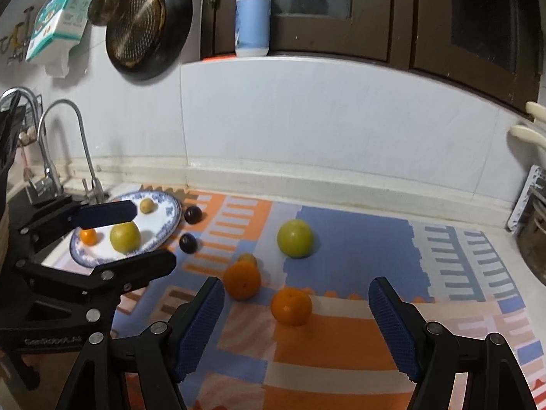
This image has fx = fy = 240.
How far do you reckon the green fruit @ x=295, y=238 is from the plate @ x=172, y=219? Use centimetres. approximately 20.1 cm
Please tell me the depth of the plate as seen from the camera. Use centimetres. approximately 34.0 cm
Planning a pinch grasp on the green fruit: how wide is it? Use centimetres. approximately 4.8 cm
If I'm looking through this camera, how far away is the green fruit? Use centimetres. approximately 29.0 cm
